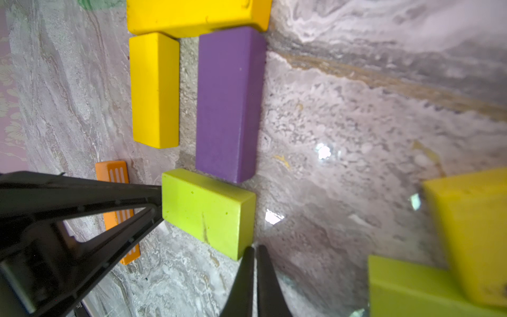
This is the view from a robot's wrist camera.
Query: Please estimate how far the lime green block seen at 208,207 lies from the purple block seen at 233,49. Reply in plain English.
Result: Going straight from the lime green block seen at 208,207 to the purple block seen at 233,49 covers 70 millimetres.
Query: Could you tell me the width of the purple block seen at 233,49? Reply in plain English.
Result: Width-wise, the purple block seen at 233,49 comes in at 30 millimetres.
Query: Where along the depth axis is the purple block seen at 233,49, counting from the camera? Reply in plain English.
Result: From where the picture was taken, the purple block seen at 233,49 is about 73 millimetres away.
